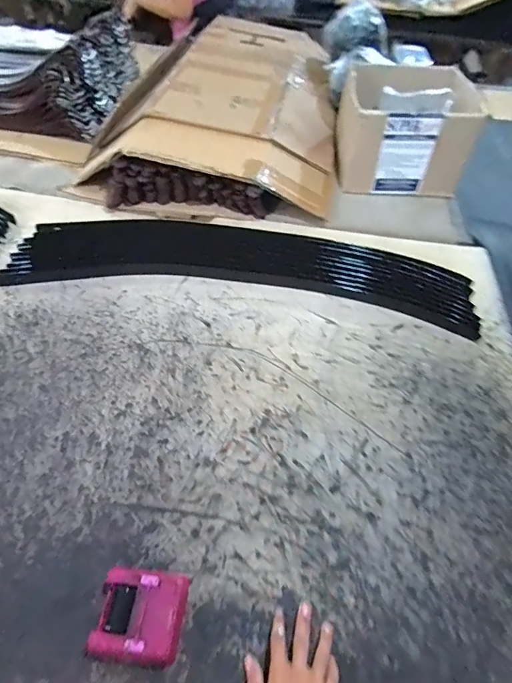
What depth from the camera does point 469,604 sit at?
59.2 centimetres

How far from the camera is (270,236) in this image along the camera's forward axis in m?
1.047

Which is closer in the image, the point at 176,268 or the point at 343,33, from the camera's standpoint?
the point at 176,268

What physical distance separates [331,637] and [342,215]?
98.1cm

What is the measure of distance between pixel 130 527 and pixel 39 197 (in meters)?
0.943

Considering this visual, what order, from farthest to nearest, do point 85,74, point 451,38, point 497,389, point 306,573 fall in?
point 451,38
point 85,74
point 497,389
point 306,573

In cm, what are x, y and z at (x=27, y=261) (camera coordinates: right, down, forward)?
(-54.4, -19.1, 95.9)

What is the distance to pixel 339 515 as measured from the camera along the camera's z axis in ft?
2.148

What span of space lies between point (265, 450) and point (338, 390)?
0.638 feet

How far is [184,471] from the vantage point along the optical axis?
0.689m

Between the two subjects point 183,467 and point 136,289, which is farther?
point 136,289

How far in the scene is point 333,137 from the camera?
1342 mm

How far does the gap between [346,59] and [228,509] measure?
157.9cm

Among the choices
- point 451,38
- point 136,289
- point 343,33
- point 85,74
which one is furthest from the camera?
point 451,38

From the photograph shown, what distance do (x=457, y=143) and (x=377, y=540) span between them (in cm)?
104.2

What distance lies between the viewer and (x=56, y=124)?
4.316 ft

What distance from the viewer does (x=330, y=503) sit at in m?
0.668

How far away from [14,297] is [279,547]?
2.500ft

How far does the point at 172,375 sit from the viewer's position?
80.4 centimetres

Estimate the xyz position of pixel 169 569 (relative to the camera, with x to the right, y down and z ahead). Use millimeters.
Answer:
(-130, 340, 603)

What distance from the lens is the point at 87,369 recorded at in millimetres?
802

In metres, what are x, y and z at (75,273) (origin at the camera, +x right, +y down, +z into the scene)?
(-0.426, -0.160, 0.953)

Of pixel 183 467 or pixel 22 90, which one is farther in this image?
pixel 22 90
